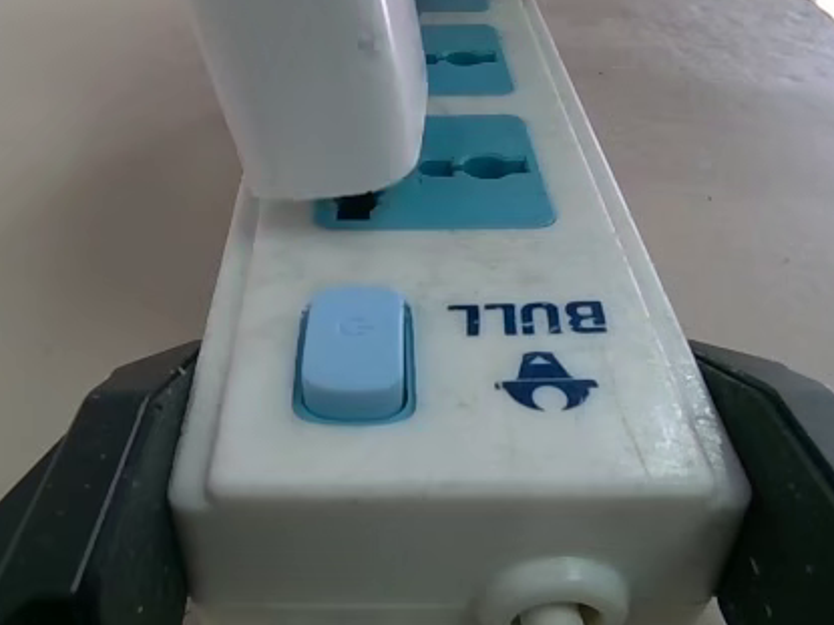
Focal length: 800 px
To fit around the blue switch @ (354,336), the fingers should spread 1.2cm.
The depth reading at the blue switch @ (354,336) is 8.5cm.
